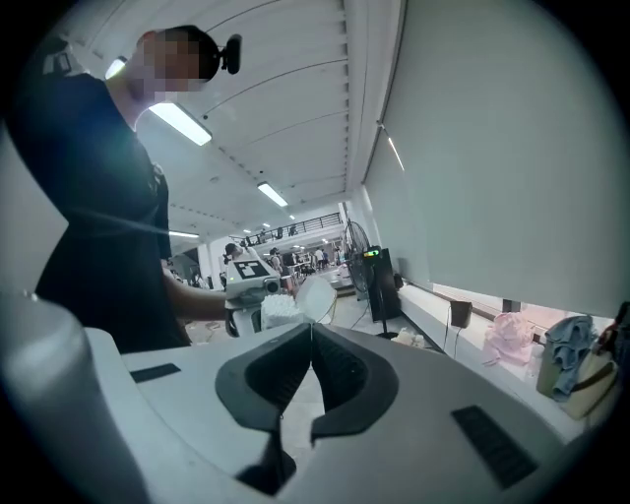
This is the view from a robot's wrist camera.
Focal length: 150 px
(1) how far away is the surface at (270, 246) from the camera in this shot
Measure in metres.
Solution: 4.63 metres
(2) Which one is deeper in the image, the surface at (255, 212) or the surface at (191, 173)?
Solution: the surface at (255, 212)
(3) how about the surface at (373, 197), is it farther than 2 metres from the camera
Solution: yes
(4) How far off is the surface at (425, 238) from whoever took this picture? Measure in metres.
Solution: 1.37 metres
(5) When you look at this photo, can you tell me which of the two, the surface at (332, 205) or the surface at (433, 320), is positioned farther away from the camera that took it?
Solution: the surface at (332, 205)
(6) Kindly provide the distance between the surface at (373, 197) and the surface at (255, 212). Measure in metres.
Solution: 3.25 metres
